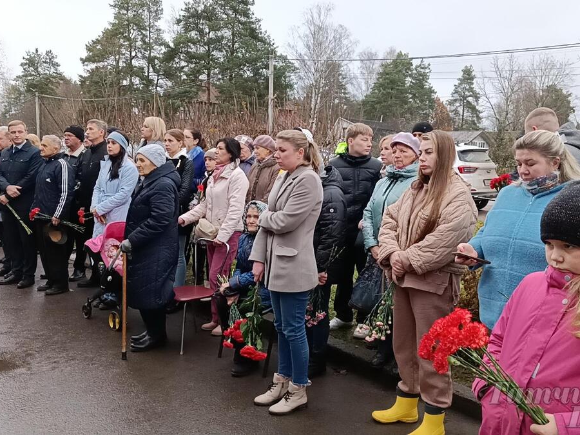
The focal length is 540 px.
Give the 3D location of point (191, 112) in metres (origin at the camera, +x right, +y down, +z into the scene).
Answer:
(-3.36, -3.57, 18.49)

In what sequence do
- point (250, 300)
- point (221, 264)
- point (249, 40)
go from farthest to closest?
point (249, 40) → point (221, 264) → point (250, 300)

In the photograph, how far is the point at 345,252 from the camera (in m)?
5.23

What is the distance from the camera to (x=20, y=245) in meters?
7.98

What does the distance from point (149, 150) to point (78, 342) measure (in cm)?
217

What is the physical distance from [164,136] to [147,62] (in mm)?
32093

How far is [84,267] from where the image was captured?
8.41 m

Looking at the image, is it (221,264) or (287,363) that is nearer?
(287,363)

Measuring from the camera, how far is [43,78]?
4826 centimetres

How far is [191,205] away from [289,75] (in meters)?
28.4

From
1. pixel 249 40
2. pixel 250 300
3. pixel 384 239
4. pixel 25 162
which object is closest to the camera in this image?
pixel 384 239

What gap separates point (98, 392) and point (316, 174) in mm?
2536

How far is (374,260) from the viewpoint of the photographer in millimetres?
4506

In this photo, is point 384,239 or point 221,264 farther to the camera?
point 221,264

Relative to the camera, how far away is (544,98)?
39950mm

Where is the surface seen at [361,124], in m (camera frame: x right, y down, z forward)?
(0.69, -0.90, 5.24)

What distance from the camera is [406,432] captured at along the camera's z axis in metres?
3.79

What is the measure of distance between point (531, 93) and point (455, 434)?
44006mm

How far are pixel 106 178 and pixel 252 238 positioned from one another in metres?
2.86

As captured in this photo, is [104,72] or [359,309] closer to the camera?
[359,309]

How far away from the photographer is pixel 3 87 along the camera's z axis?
3593cm

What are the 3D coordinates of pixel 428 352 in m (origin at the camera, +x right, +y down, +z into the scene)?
(0.56, 0.54, 2.16)

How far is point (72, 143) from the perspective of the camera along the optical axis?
7.69 meters
